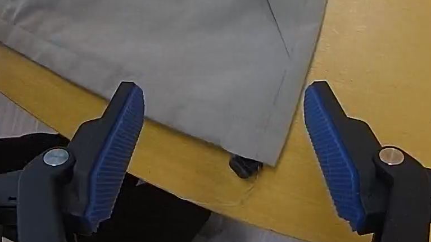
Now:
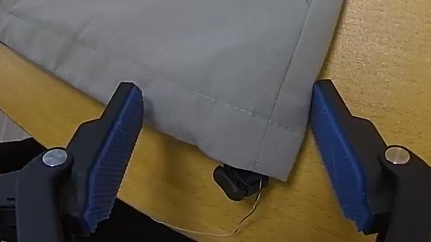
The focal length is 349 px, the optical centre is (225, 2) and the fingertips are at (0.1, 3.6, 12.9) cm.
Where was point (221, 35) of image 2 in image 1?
[230, 74]
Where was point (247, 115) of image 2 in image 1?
[247, 127]
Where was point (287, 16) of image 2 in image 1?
[275, 64]
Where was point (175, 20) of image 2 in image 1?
[196, 61]
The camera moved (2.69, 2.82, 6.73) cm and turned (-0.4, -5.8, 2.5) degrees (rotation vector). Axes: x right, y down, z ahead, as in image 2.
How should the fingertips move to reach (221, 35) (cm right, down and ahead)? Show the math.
Same point in image 1: (230, 74)
Lens distortion: small
Without the rotation = (230, 74) rotated by (0.4, 5.8, -2.5) degrees = (269, 71)
Parallax in x = 269 - 221 = 48 px
Pixels from centre = 269 - 225 = 44 px
Depth = (focal length * move right - pixels from centre * move ahead) / parallax = (349 * 2.69 - 44 * 6.73) / 48 = (938.81 - 296.12) / 48 = 642.69 / 48 = 13.4 cm
Right of the camera = (x - centre x) * depth / focal length = (221 - 225) * 13.4 / 349 = -0.2 cm
Down from the camera = (y - centre y) * depth / focal length = (35 - 2) * 13.4 / 349 = 1.3 cm
Offset = (right, down, depth) - fingertips = (-0.2, 1.3, 13.4) - (0.1, 3.6, 12.9) = (-0.3, -2.3, 0.5) cm
Would the fingertips close on that exact spot? no
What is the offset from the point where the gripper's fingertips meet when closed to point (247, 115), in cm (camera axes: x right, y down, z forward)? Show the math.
Same point in image 1: (247, 127)
Lens distortion: small
Without the rotation = (247, 127) rotated by (0.4, 5.8, -2.5) degrees = (288, 124)
Parallax in x = 288 - 247 = 41 px
Pixels from centre = 288 - 225 = 63 px
Depth = (focal length * move right - pixels from centre * move ahead) / parallax = (349 * 2.69 - 63 * 6.73) / 41 = (938.81 - 423.99) / 41 = 514.82 / 41 = 12.6 cm
Right of the camera = (x - centre x) * depth / focal length = (247 - 225) * 12.6 / 349 = 0.8 cm
Down from the camera = (y - centre y) * depth / focal length = (115 - 2) * 12.6 / 349 = 4.1 cm
Offset = (right, down, depth) - fingertips = (0.8, 4.1, 12.6) - (0.1, 3.6, 12.9) = (0.7, 0.5, -0.3) cm
Would the fingertips close on that exact spot? yes
